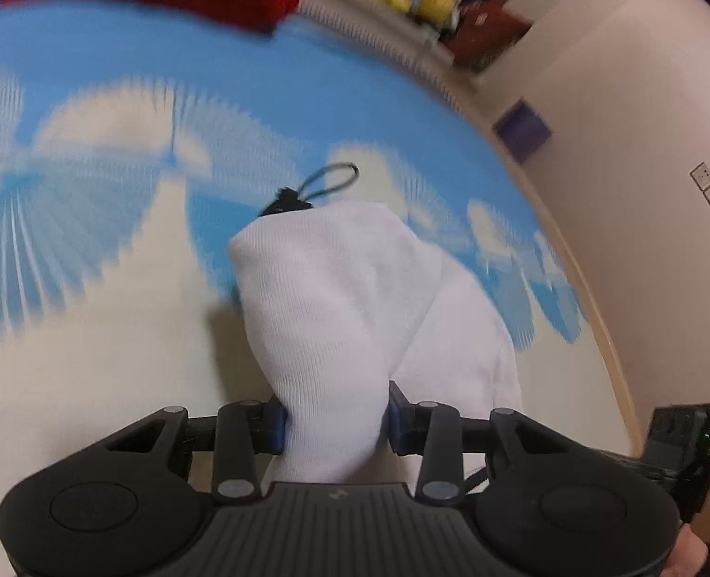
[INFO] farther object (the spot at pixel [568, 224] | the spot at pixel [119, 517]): The spot at pixel [568, 224].
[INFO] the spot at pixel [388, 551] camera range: 44 millimetres.
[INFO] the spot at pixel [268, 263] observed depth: 132 millimetres.
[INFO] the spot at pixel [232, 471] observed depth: 62 millimetres.
